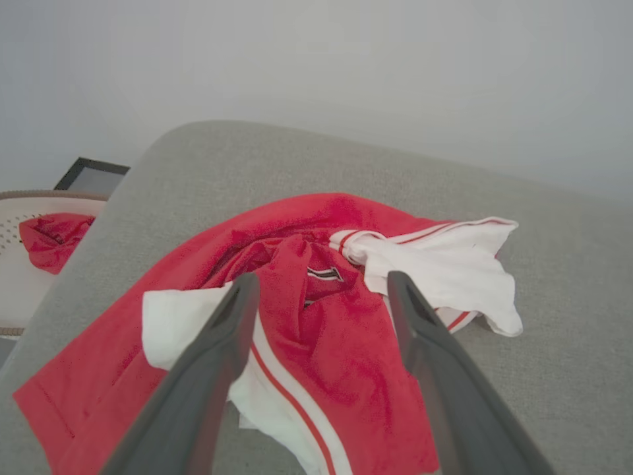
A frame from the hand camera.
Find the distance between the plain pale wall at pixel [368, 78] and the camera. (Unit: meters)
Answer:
0.445
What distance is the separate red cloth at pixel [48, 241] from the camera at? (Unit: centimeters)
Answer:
53.9
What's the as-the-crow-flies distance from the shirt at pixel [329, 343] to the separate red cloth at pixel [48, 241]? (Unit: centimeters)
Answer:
57.1
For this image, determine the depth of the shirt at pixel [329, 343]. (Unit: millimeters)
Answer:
203
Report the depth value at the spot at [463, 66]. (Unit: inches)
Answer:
16.1
